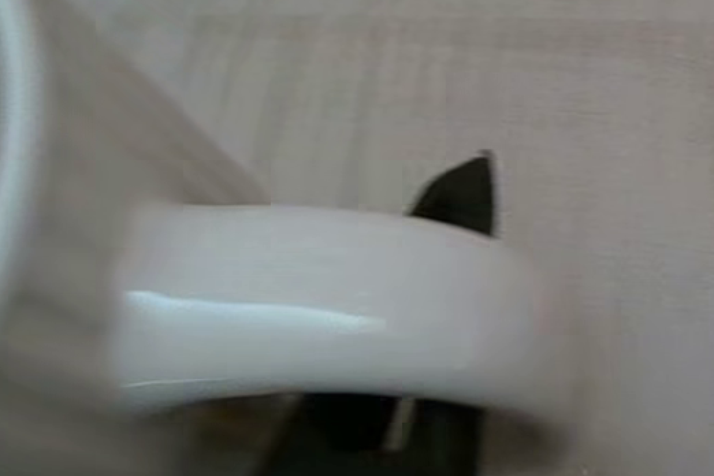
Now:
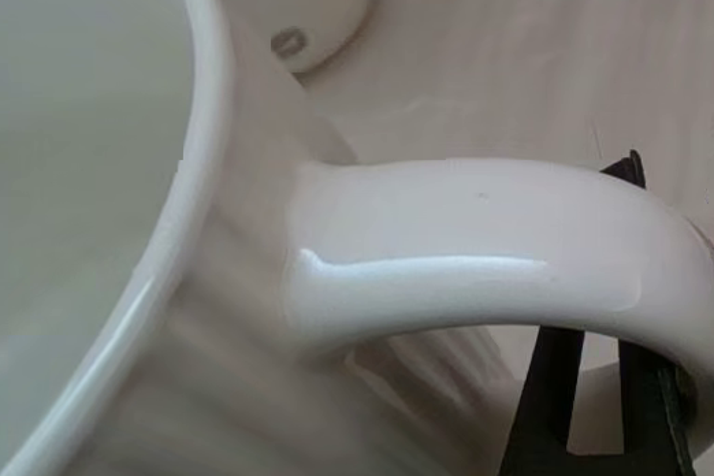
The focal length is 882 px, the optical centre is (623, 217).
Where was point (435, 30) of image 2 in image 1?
out of view
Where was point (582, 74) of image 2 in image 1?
out of view
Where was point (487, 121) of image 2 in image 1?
out of view
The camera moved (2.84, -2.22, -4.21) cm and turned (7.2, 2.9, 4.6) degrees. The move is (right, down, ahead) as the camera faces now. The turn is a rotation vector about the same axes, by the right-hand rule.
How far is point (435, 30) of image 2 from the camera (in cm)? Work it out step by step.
In image 1: out of view, so can't triangulate
Depth ≈ 27.1 cm
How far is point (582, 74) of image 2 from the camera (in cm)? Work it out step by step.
In image 1: out of view, so can't triangulate
Depth ≈ 25.7 cm
